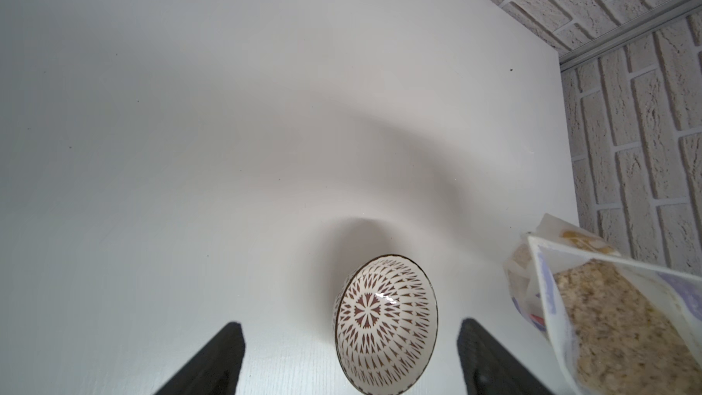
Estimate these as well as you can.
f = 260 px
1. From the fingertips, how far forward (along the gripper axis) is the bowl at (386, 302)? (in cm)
12.9 centimeters
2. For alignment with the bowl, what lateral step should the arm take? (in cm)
Right: 3.4 centimeters
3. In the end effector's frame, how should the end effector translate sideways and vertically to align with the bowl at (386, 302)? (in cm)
Right: 3.4 centimeters and down: 14.6 centimeters
